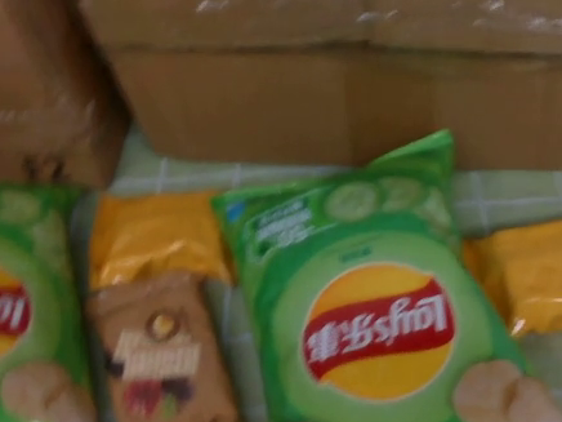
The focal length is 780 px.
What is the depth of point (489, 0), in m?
0.360
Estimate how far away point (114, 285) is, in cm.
41.1
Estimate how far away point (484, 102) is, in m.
0.423
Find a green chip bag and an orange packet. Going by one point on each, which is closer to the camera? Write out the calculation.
Green chip bag: pixel (396, 374), depth ≈ 32.2 cm
Orange packet: pixel (553, 278), depth ≈ 38.2 cm
Comparison: 32.2 < 38.2
Closer: green chip bag
